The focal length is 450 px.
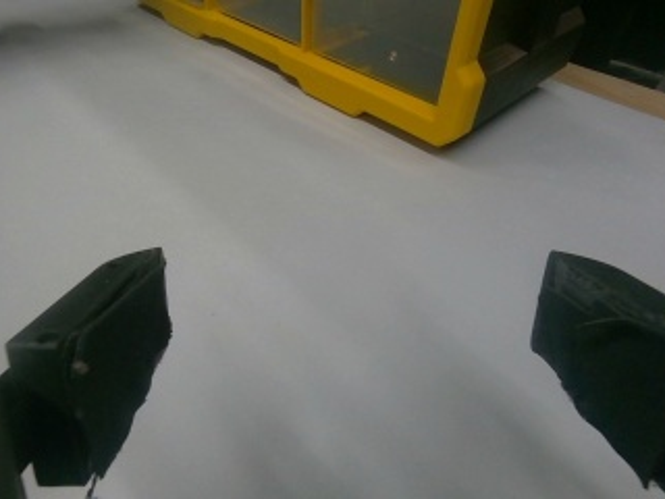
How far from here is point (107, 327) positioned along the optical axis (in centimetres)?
6.7

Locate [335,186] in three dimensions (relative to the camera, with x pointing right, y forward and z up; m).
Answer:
(0.001, 0.258, 0.036)

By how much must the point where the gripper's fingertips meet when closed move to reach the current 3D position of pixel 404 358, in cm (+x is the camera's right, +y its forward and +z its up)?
(2.7, 6.9, -3.5)

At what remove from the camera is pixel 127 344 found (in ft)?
0.240

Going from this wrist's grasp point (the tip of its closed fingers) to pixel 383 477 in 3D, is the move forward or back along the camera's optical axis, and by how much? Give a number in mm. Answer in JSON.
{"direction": "forward", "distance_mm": 38}

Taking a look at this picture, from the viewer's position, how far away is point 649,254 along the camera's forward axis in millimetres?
231

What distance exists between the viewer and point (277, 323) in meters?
0.191

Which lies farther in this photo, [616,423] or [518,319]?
[518,319]

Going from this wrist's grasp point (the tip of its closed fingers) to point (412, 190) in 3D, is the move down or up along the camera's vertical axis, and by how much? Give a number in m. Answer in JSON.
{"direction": "up", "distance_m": 0.042}

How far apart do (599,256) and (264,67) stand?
0.896 ft

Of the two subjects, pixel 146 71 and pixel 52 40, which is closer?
pixel 146 71

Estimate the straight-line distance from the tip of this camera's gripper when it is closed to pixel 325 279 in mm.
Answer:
96

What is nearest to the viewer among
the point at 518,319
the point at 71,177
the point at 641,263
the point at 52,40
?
the point at 518,319

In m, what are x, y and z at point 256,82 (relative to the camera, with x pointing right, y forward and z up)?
(-0.059, 0.344, 0.129)

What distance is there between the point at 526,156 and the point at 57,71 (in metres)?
0.355

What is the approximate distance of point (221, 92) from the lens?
329 mm

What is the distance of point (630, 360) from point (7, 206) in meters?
0.277

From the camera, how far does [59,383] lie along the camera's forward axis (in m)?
0.059

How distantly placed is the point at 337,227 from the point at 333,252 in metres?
0.018

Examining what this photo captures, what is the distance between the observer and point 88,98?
1.040 feet

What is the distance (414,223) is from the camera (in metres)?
0.239

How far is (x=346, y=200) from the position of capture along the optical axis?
9.81 inches

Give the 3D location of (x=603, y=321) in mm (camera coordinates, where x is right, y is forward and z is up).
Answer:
(43, 75, -12)

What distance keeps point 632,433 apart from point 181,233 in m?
0.199

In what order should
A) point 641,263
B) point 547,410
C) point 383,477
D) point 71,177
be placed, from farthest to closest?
1. point 71,177
2. point 641,263
3. point 547,410
4. point 383,477

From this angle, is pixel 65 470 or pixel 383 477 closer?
pixel 65 470

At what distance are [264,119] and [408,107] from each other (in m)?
0.096
